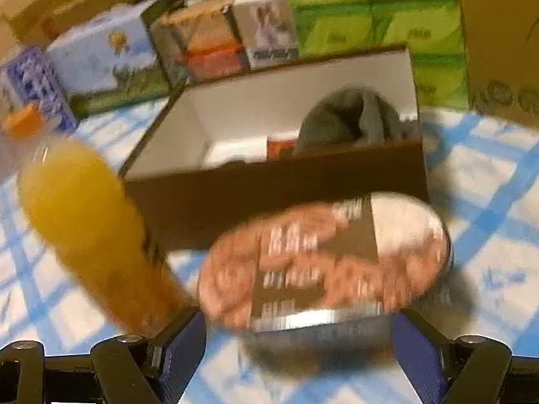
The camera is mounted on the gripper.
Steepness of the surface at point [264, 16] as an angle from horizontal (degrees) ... 87 deg
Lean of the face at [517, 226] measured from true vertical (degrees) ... 90 deg
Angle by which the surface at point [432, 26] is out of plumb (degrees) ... 7 deg
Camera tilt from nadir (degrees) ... 53 deg
